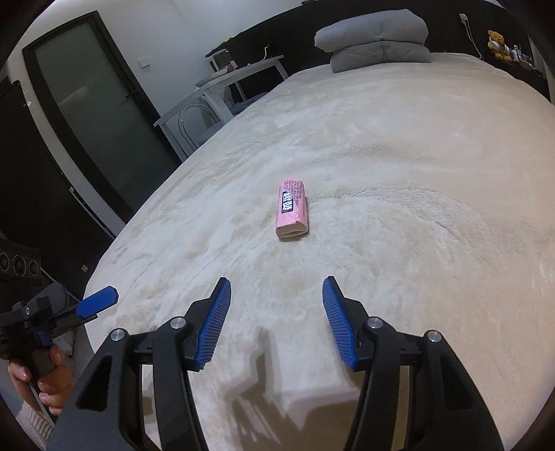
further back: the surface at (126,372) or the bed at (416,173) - The bed at (416,173).
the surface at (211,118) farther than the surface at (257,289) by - 131 cm.
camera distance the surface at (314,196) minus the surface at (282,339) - 10 cm.
